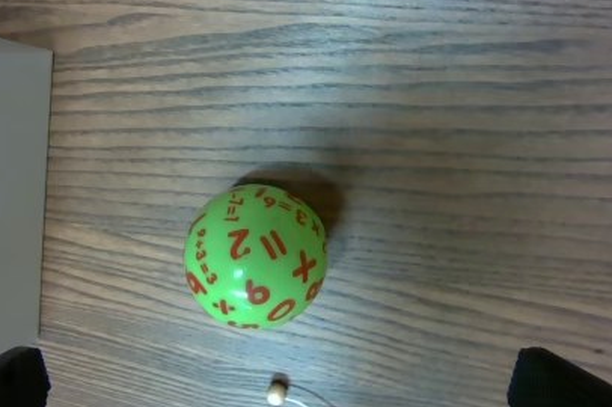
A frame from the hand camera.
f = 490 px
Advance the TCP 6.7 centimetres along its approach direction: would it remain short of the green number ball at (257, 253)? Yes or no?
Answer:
Yes.
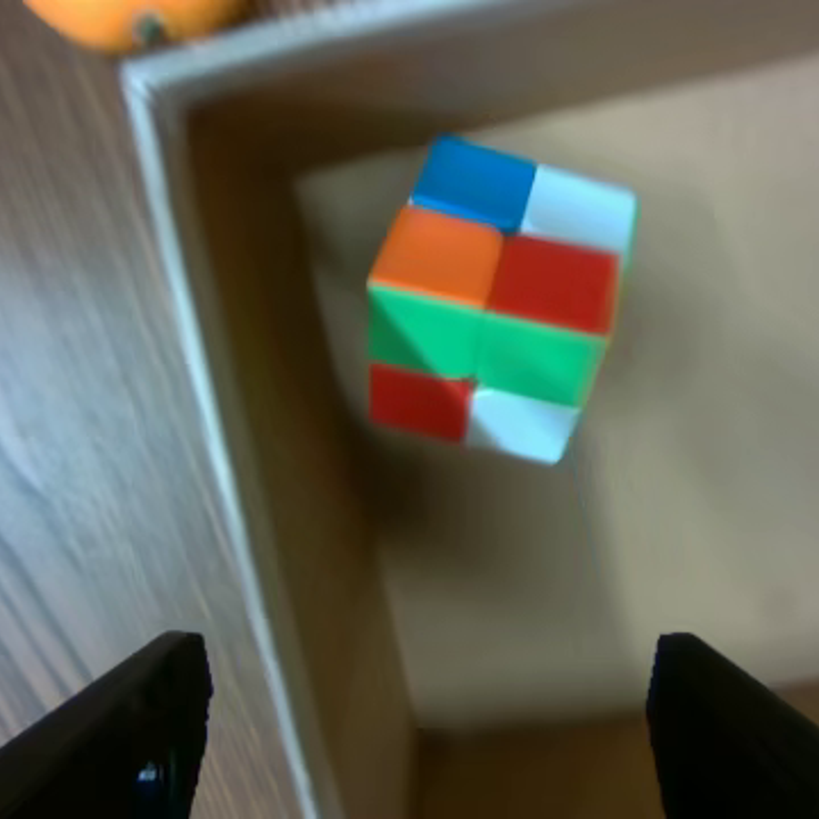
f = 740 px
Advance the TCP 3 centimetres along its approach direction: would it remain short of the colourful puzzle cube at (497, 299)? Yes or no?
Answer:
Yes.
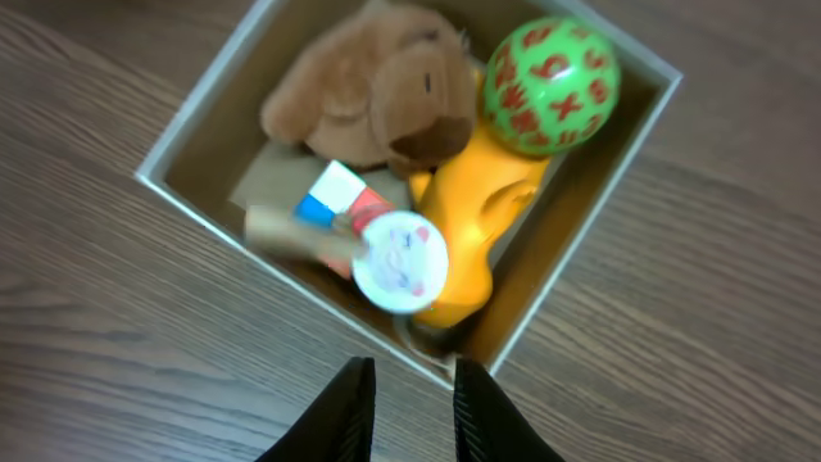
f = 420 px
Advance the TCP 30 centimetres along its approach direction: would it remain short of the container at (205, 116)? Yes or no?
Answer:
No.
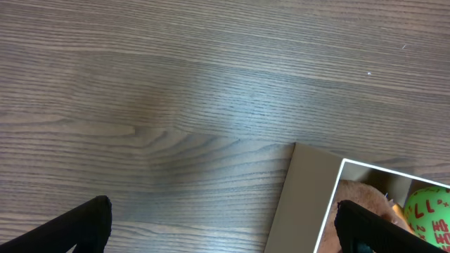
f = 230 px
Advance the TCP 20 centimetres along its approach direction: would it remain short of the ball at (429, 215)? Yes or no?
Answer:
No.
